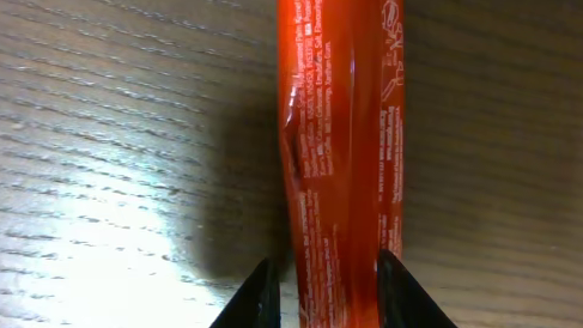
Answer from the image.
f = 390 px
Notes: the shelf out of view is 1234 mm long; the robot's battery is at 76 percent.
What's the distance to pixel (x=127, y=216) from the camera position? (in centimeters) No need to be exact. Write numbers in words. ten centimetres
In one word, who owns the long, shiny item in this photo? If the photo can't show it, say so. Unknown
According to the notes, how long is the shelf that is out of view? The shelf is 1234 mm long.
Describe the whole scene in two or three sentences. A long, glossy red strip-like object lies on a dark brown surface with a wood-like grain. Two dark gripper fingertips reach in from the bottom edge, one on either side of the strip. Bright light reflects off the left side of the surface.
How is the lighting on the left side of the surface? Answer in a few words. Bright, with a glossy glare.
